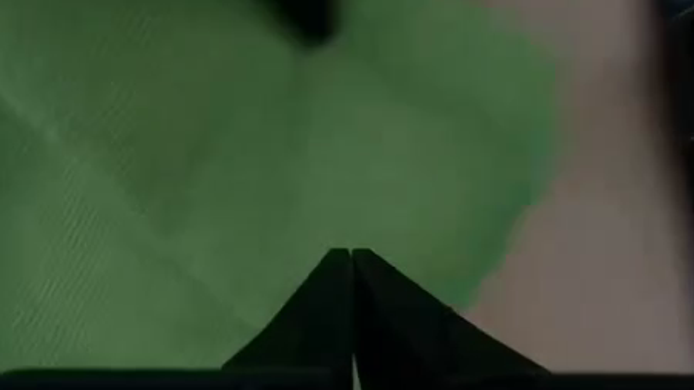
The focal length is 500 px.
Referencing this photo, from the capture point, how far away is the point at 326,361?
0.061m

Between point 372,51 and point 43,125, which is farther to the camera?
point 372,51

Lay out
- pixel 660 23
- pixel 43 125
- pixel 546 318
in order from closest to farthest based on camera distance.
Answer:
1. pixel 43 125
2. pixel 546 318
3. pixel 660 23

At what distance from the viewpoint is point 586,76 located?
0.179 meters

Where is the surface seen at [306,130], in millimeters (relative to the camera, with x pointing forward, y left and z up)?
(156, 13, 20)

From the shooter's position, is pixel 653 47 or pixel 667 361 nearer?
pixel 667 361

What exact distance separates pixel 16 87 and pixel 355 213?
0.108m

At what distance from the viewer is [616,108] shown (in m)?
0.178

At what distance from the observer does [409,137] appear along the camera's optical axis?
162 millimetres

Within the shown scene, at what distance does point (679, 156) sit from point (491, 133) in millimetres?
67

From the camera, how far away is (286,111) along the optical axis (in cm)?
15.6

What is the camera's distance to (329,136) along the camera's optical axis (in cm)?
15.7

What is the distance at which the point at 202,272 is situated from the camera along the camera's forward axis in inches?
5.68

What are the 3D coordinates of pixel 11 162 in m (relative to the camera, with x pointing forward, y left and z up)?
(0.137, 0.097, 0.009)

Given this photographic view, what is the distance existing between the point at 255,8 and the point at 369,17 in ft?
0.125

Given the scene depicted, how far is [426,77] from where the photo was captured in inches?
6.63

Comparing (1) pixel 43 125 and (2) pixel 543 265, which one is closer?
(1) pixel 43 125

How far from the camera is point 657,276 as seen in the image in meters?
0.168

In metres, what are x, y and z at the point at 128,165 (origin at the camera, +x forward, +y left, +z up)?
(0.143, 0.064, 0.009)

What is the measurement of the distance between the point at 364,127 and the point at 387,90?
1.5 centimetres

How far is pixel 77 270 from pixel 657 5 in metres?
0.217

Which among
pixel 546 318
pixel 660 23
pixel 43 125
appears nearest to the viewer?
pixel 43 125

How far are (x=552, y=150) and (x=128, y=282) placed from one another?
0.141 meters
